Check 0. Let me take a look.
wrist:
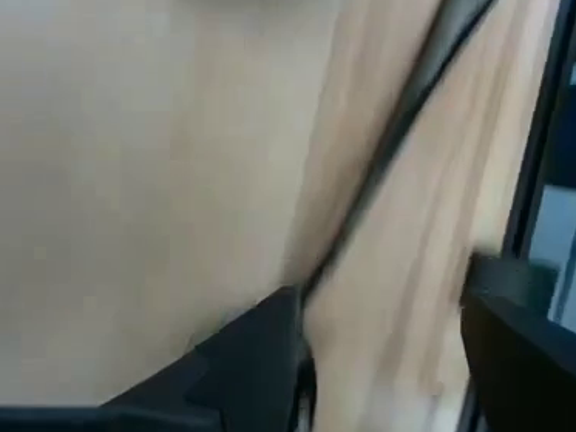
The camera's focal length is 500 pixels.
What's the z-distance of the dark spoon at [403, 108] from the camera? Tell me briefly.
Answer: 7.1 in from the camera.
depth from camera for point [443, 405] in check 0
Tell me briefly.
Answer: Estimated at 9.0 in.
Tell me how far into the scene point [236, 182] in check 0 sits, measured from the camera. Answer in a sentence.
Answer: I'd say 6.0 in.
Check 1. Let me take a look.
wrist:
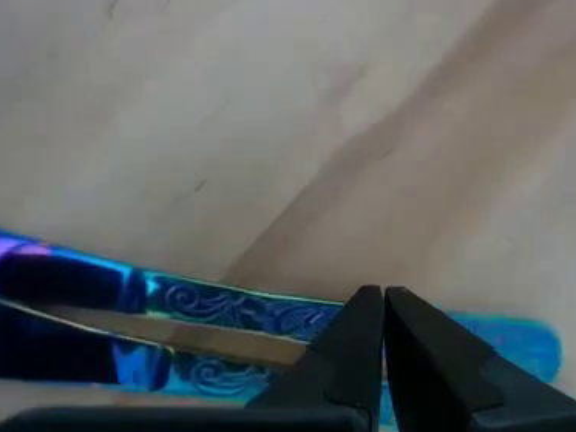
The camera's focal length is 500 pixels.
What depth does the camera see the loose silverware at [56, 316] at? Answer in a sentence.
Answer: That's 4.6 in.
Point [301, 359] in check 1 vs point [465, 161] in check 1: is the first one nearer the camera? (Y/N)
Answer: Y
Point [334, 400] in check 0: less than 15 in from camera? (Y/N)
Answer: Y
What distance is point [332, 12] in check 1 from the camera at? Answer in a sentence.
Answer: It's about 5.1 in away.
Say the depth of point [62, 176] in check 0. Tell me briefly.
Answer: Estimated at 5.0 in.
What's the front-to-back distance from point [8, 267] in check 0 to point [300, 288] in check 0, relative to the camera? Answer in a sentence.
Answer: Point [300, 288] in check 0 sits 1.9 in further back.
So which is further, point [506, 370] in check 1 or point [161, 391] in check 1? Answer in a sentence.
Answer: That's point [161, 391] in check 1.
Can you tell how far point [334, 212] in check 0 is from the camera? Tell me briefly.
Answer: 6.9 in or so.
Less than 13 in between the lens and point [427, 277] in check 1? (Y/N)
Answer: Y
